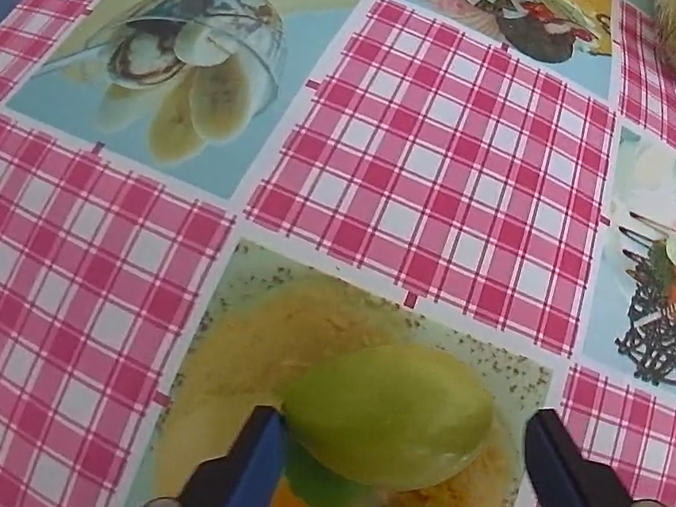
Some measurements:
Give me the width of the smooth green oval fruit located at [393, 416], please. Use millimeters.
around 51 mm
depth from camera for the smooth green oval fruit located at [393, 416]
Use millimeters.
around 113 mm
